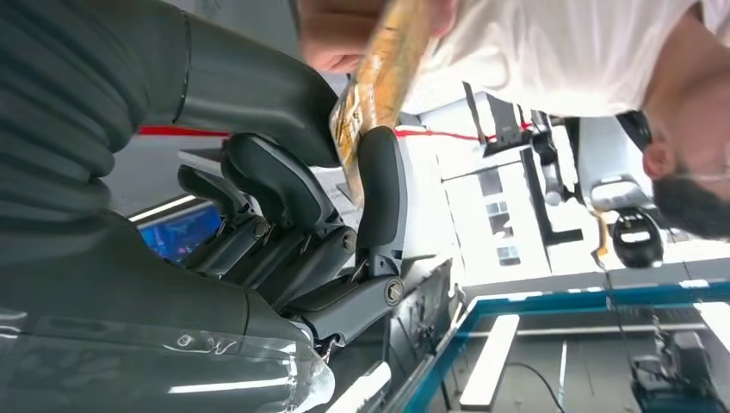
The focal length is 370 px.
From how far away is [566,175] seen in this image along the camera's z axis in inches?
68.24

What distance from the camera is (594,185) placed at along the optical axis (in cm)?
156.3

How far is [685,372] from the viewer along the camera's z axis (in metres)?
1.47

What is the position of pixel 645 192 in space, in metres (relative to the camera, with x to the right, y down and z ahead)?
(1.128, -0.077, 1.471)

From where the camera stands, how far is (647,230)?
4.819 feet

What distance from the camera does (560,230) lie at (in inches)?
167.23

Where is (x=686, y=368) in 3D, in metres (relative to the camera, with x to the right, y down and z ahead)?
(1.291, 0.630, 1.469)

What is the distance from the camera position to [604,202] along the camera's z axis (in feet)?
5.07

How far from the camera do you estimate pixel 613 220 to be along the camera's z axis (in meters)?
1.53

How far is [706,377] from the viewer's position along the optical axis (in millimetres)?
1444
